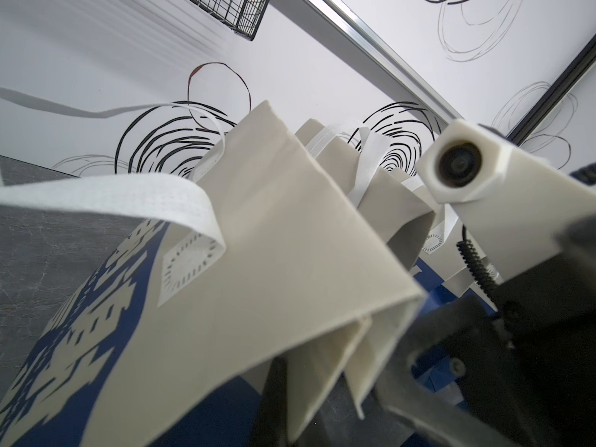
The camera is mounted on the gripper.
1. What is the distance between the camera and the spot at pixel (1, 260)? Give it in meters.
0.252 m
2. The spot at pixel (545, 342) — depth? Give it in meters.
0.103 m
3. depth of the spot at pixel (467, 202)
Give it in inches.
5.3 in
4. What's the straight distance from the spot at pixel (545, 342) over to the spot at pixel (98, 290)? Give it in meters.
0.231 m
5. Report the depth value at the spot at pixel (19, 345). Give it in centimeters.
20.9 cm
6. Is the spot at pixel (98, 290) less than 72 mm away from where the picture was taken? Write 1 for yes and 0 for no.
0
